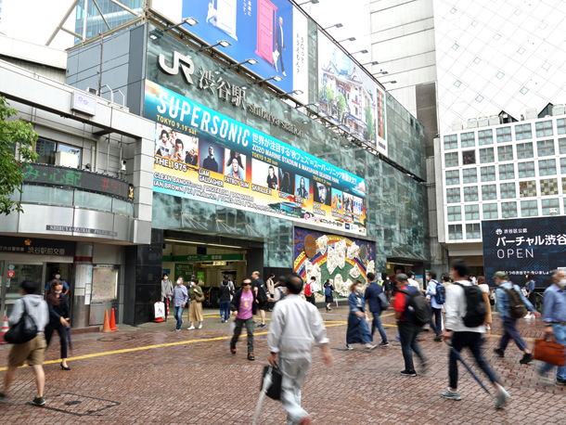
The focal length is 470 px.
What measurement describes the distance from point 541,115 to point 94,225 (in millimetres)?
48742

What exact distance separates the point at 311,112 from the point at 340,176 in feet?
15.1

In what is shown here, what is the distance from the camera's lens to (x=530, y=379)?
7.21 m

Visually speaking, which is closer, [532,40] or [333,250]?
[333,250]

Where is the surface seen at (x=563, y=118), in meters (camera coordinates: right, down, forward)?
(25.30, -8.49, 42.41)

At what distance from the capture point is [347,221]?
101ft

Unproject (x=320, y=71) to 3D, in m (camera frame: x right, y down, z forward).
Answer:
(2.44, -9.11, 30.48)

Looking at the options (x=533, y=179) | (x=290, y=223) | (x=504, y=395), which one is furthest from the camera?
(x=533, y=179)

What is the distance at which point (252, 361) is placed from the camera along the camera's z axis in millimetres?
9211

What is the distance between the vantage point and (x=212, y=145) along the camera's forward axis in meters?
20.6

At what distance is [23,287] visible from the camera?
625 cm

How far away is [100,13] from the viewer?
67.9 ft

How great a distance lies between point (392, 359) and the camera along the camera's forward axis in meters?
9.27

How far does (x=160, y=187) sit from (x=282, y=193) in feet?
27.5

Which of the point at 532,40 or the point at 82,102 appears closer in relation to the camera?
the point at 82,102

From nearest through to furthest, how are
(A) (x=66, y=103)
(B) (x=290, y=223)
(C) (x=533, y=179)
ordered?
1. (A) (x=66, y=103)
2. (B) (x=290, y=223)
3. (C) (x=533, y=179)

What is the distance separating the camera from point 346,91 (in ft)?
109

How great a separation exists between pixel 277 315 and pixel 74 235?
36.1ft

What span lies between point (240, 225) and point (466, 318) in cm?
1615

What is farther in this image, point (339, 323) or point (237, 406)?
point (339, 323)

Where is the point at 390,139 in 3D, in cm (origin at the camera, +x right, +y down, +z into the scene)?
(914, -621, 4012)

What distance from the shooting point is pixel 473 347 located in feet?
19.4

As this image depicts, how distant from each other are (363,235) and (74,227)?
22.0 meters
